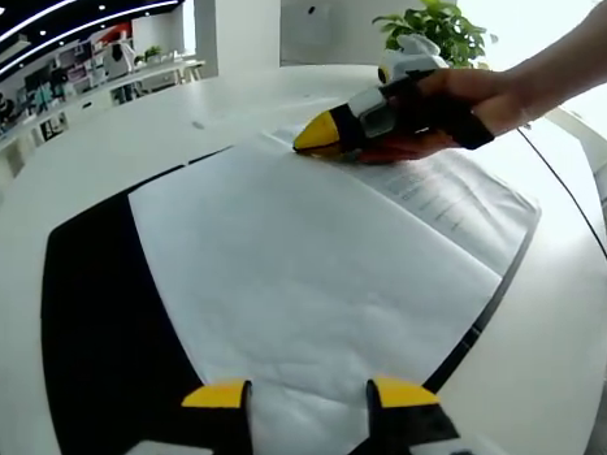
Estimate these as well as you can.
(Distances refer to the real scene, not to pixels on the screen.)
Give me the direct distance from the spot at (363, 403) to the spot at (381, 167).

about 21.9 centimeters

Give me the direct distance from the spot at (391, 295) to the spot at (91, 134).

about 70.0 centimeters

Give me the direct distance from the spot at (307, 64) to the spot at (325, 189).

about 340.1 centimeters

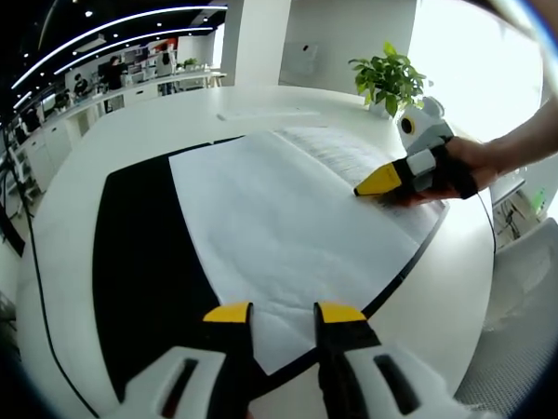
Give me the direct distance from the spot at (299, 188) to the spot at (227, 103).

about 46.8 centimeters

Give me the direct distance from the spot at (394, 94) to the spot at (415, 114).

about 61.5 centimeters

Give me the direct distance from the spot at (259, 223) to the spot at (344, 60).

about 302.5 centimeters

